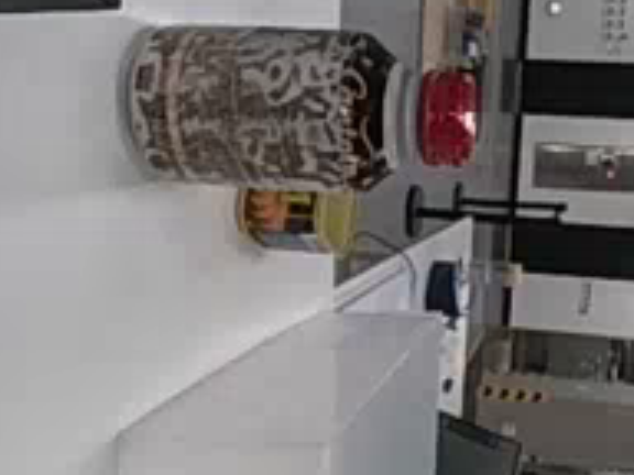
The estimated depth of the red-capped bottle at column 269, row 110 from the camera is 0.277 metres.
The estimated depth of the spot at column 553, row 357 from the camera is 10.401 metres.
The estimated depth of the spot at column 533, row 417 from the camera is 7.656 metres.
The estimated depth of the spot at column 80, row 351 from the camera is 0.301 metres.
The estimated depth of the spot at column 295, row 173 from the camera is 0.287 metres.
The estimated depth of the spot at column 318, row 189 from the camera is 0.294 metres.
